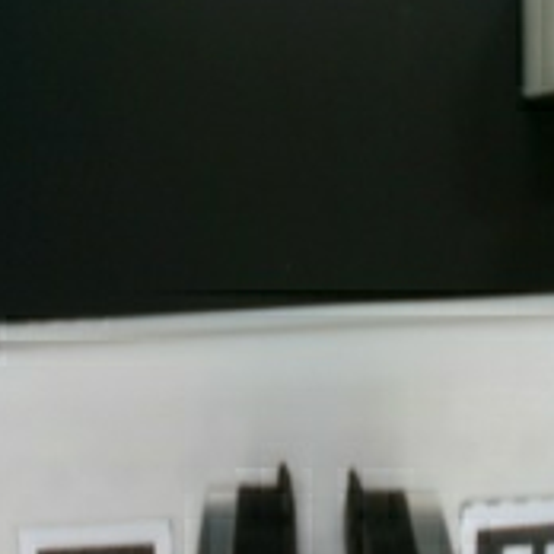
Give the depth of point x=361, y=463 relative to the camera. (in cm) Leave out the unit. 11.5
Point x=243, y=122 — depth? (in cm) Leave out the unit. 15.5
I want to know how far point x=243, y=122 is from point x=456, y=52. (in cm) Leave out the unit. 6.4
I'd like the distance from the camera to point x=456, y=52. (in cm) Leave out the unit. 14.2
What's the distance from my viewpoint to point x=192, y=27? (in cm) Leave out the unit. 15.6
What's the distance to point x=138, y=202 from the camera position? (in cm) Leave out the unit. 16.3
